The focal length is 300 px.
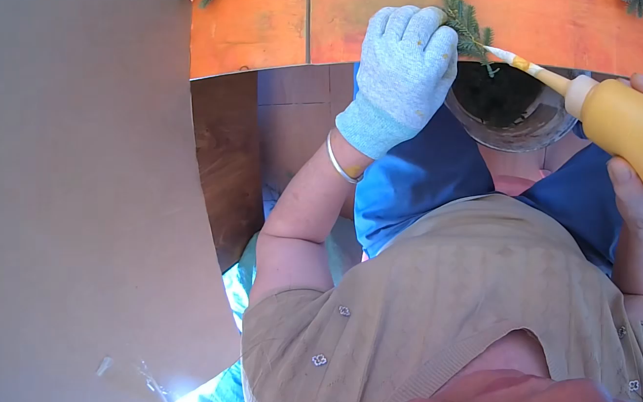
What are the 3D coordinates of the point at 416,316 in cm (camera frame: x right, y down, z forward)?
(7.4, 9.7, 22.7)

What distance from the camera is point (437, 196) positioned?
40.2 cm

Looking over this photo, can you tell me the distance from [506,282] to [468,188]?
205mm

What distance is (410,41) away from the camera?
197 millimetres

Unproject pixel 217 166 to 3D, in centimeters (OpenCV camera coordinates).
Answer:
(-24.8, -7.5, 68.3)

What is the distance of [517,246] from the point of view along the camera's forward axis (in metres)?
0.250

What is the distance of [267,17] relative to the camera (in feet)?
0.975

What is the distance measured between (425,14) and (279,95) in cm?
74.6

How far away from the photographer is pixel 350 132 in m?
0.270

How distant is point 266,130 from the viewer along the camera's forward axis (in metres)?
0.930

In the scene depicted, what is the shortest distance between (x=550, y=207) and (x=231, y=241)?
703 millimetres

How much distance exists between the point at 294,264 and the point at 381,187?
0.613ft

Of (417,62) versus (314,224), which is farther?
(314,224)

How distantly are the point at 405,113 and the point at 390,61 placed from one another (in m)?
0.045

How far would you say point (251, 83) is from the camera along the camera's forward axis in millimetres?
737

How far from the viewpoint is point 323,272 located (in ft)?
1.115

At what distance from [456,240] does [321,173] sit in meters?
0.158

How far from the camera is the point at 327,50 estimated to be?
28.3 cm

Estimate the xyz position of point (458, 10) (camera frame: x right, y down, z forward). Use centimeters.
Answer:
(11.7, -16.8, 20.6)
